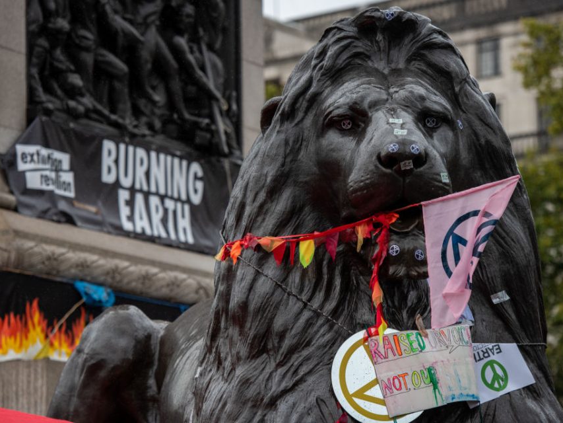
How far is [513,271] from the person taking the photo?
5.61m

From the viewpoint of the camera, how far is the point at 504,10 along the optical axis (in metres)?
53.0

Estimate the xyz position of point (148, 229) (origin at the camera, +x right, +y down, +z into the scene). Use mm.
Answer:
(-1055, 144, 11565)

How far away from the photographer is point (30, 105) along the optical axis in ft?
35.2

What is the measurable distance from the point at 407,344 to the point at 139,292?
5.69m

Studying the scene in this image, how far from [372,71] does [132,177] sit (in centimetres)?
615

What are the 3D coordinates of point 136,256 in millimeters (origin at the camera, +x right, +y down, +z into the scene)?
(-1101, 338, 11080)

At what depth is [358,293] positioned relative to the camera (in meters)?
5.54

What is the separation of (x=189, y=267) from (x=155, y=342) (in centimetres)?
410

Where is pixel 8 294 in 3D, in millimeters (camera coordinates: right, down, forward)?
(-1849, 562, 9912)

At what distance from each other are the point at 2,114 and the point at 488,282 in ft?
18.7

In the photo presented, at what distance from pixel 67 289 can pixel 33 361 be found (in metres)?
0.70

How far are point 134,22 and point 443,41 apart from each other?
21.5 feet

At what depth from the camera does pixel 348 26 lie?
18.7 ft

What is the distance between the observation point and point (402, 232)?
5299 millimetres

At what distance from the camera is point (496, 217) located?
17.8 ft

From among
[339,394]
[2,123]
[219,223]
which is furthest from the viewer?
[219,223]

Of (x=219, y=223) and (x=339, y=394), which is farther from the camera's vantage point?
(x=219, y=223)

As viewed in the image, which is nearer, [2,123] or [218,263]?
[218,263]

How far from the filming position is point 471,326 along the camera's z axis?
554 cm

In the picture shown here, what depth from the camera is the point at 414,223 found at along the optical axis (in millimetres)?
5288

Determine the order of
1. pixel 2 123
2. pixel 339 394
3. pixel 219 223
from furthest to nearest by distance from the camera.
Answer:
1. pixel 219 223
2. pixel 2 123
3. pixel 339 394
